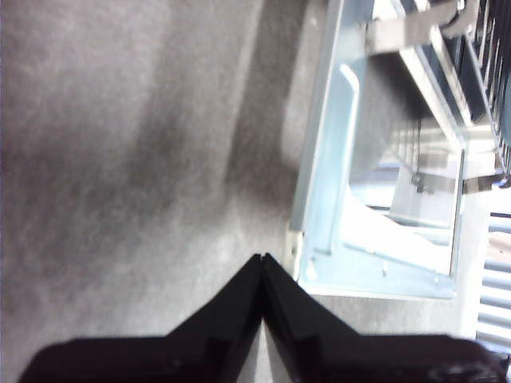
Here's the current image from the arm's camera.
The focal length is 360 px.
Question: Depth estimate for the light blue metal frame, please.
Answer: 14.3 centimeters or so.

